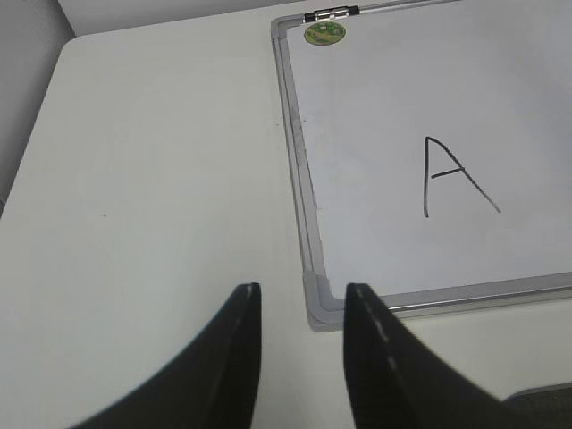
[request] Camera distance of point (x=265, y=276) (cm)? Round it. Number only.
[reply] 38
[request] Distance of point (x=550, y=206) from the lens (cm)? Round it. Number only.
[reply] 39
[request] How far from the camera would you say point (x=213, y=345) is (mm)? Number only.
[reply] 85
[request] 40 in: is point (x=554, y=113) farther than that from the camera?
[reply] No
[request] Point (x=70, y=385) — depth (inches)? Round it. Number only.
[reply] 13
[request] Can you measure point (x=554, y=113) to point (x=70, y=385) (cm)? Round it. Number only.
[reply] 51
